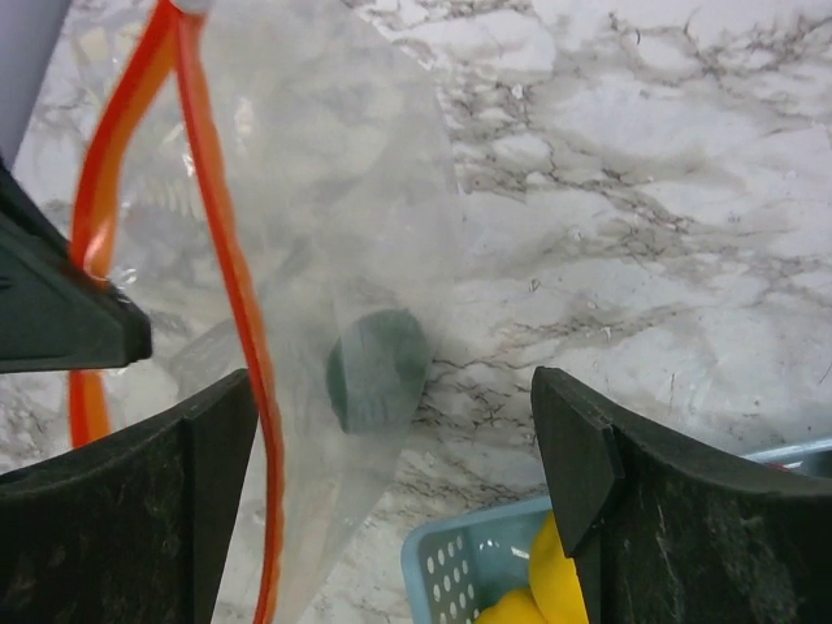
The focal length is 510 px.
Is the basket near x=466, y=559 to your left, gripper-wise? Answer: no
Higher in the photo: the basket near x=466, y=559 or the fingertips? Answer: the fingertips
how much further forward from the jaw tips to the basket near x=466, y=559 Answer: 0.5 cm
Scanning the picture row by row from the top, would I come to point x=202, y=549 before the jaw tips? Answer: no
